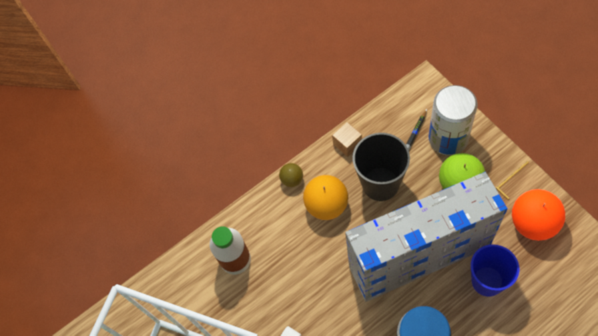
**How long would a straight line from the bottle at x=229, y=250 to the ball at x=291, y=175 be?**
17.4 centimeters

**what is distance between the hex key at x=508, y=178 and the pencil at x=416, y=130**
16.9 centimeters

**Looking at this photo, what's the depth of the bottle at x=229, y=250?**
105.3 centimeters

**The ball at x=291, y=175 is how far from the camera?**
115.4 centimeters

**Which is the closer of the two, the hex key at x=508, y=178 or the surface at x=68, y=127?**
the hex key at x=508, y=178

**Camera distance of the pencil at x=416, y=130?**
119.9 centimeters

**Between the surface at x=439, y=306 and the surface at x=491, y=114, how much farther out is the latter?**
87.9 centimeters

**Given 50 centimeters, is the surface at x=522, y=225 nearer the camera than that? (Y/N)**
N

